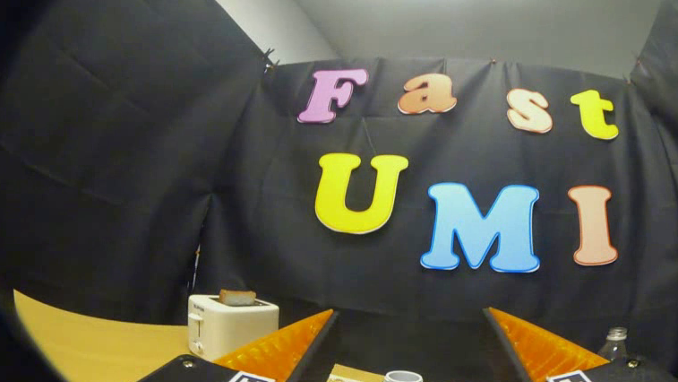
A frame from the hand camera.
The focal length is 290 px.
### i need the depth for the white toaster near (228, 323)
0.535 m

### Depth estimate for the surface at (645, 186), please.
0.562 m

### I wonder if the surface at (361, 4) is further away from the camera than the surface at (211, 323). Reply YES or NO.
YES

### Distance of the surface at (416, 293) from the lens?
0.799 m

